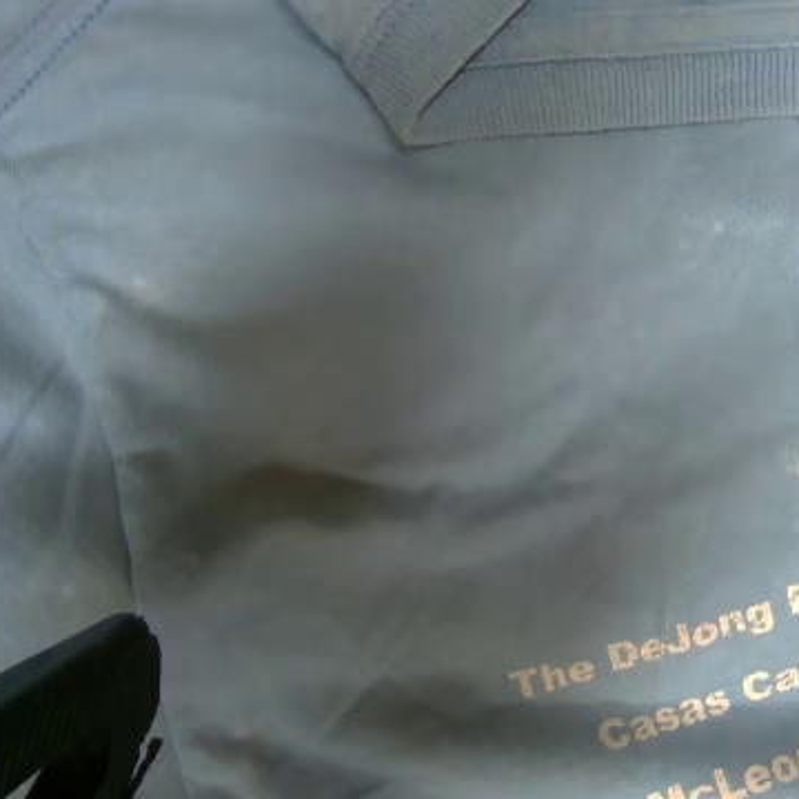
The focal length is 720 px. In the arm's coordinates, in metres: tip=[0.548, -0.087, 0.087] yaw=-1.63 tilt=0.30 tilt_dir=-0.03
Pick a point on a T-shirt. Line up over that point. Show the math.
T-shirt: at (518, 420)
Going straight down, the gripper lands at: (503, 477)
Gap right in the picture: about 0.003 m
Gap up in the picture: about 0.015 m
Picture right, in the arm's axes = (cos(yaw), sin(yaw)) = (cos(-1.63), sin(-1.63)) = (-0.059, -0.998)
Picture up, in the arm's axes = (-sin(yaw), cos(yaw)) = (0.998, -0.059)
Move = gap right * picture right + gap up * picture up = 0.003 * (-0.059, -0.998) + 0.015 * (0.998, -0.059) = (0.015, -0.004) m
New position = tip + move = (0.548, -0.087) + (0.015, -0.004) = (0.563, -0.091) m
Distance to move = sqrt(0.015^2 + (-0.004)^2) = 0.016 m
Lined up already (within 0.02 m)? 0.016 < 0.02, so yes
